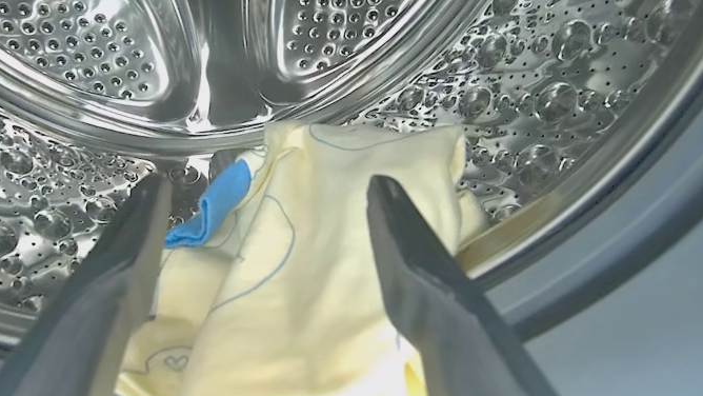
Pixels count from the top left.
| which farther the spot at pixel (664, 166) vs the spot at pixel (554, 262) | The spot at pixel (554, 262). |
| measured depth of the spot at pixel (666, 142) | 15.2 cm. |
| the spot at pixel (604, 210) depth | 17.1 cm. |
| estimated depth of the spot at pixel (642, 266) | 16.1 cm. |
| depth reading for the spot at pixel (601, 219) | 17.2 cm. |
